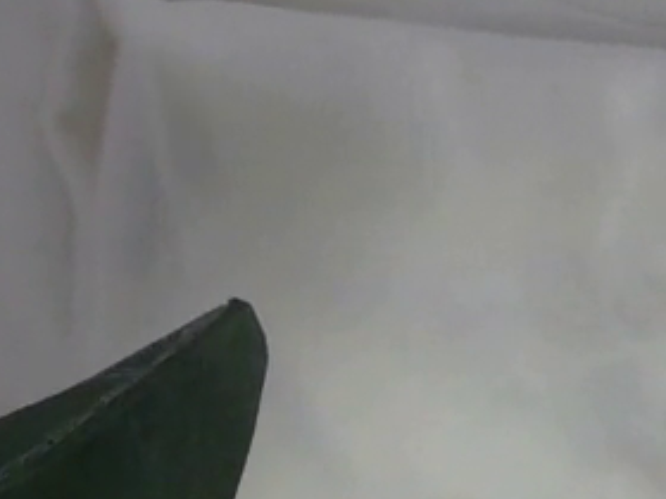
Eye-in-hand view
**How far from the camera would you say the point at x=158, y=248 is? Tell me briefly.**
About 22.2 centimetres from the camera.

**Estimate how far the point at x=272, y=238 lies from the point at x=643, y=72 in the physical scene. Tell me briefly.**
About 10.4 centimetres apart.

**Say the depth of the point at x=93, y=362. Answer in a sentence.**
I'd estimate 22.5 centimetres.

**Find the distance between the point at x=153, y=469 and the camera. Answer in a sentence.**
It's about 11.5 centimetres away.

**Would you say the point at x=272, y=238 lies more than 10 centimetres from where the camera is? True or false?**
true

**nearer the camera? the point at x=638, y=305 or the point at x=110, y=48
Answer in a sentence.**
That's the point at x=110, y=48.

